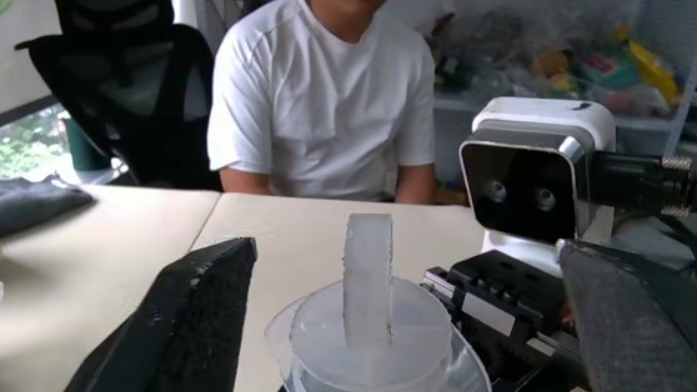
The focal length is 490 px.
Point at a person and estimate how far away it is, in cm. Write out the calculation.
Position in the image: (324, 94)
Endpoints: (215, 61), (432, 61)
Span in pixels = 432 - 215 = 217 px
Actual span ≈ 40.2 cm
Distance = focal length × actual span / span in pixels = 490 × 40.2 / 217 = 90.8 cm
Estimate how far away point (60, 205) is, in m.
0.589
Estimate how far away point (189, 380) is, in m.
0.068
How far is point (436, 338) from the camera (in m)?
0.118
